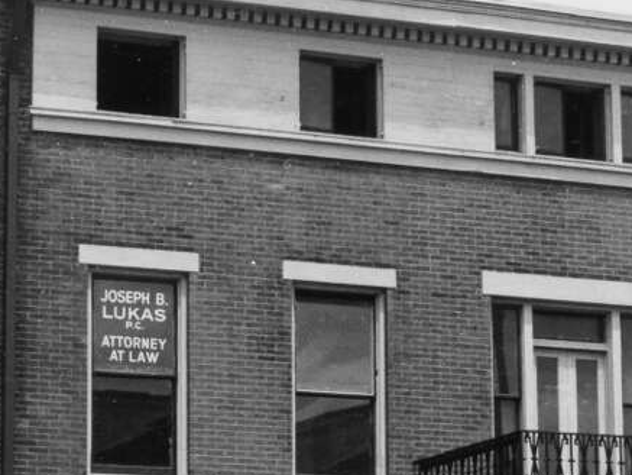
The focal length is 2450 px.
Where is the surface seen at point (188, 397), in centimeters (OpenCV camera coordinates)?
(-141, 177, 2706)

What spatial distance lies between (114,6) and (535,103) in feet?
18.0

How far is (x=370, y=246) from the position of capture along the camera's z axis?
28.2 metres

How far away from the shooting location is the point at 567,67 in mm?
29620

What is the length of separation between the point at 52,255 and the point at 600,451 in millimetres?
6679

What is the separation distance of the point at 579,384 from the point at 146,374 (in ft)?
18.0

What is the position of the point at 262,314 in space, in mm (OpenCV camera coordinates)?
(-601, 869, 27530)

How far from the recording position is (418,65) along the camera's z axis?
28733 mm

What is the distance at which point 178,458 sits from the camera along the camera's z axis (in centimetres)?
2697

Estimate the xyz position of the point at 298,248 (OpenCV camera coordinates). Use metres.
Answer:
(-0.20, 0.12, 27.84)

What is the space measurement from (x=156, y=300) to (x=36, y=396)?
71.3 inches

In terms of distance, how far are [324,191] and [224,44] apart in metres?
2.03

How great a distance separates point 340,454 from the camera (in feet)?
91.3

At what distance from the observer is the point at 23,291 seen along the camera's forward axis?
2645 centimetres

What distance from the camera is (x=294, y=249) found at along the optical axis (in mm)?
27807

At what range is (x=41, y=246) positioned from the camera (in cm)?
2661

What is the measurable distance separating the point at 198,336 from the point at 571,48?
599 centimetres

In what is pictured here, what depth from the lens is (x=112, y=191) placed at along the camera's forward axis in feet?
88.8
